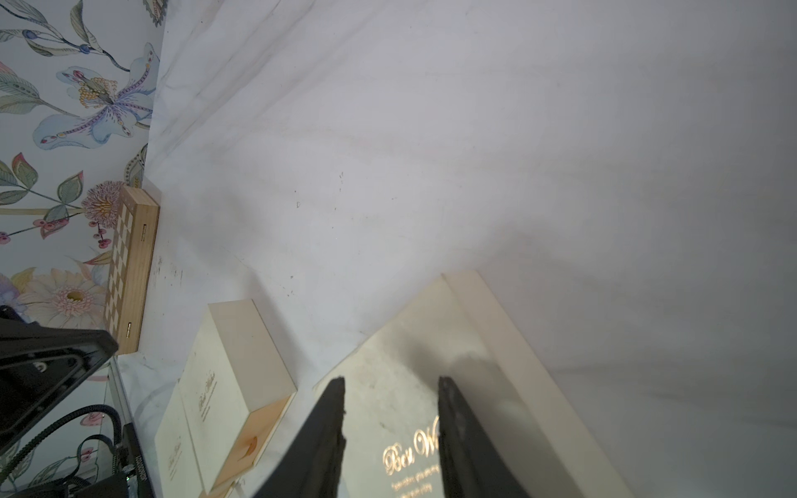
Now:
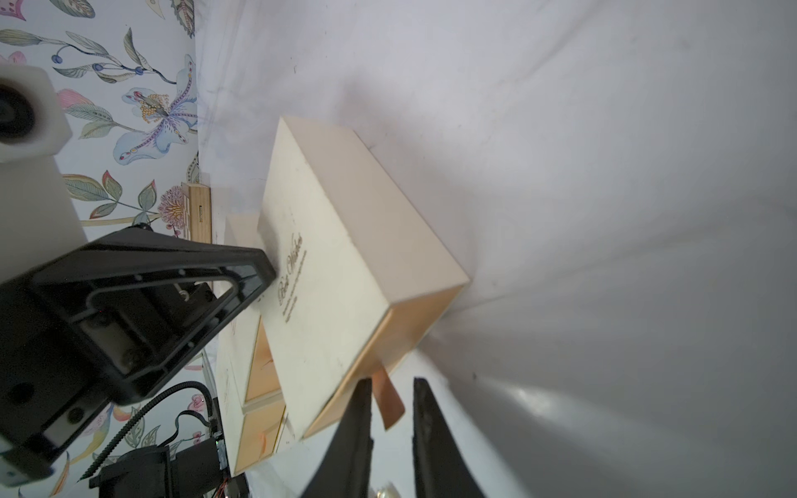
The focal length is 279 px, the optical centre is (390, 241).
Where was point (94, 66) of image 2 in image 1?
[24, 33]
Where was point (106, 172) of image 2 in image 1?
[19, 155]
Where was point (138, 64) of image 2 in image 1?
[85, 41]
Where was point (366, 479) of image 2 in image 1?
moved
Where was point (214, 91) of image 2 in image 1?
[184, 117]
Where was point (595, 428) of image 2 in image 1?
out of view
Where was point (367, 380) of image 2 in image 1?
moved
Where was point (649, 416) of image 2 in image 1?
out of view
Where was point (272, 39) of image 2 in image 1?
[276, 157]
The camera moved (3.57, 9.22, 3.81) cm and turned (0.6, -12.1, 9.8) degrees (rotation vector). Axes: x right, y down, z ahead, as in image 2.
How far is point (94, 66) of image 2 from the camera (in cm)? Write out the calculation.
Match in image 1: (24, 33)
Lens distortion: small, but non-square pixels can throw off triangulation
Depth ≈ 49.6 cm
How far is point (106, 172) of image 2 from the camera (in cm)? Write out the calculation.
Match in image 1: (19, 155)
Lens distortion: small
With the camera's turn undone = (19, 155) rotated by (-0.6, 12.1, -9.8) degrees = (142, 222)
Disparity in y = 222 - 172 = 50 px
Pixels from centre = 222 - 241 = -19 px
Depth = (focal length · move down - pixels from centre · move ahead) / disparity = (279 · 9.22 - (-19) · 3.81) / 50 = (2572.38 - (-72.39)) / 50 = 2644.77 / 50 = 52.9 cm
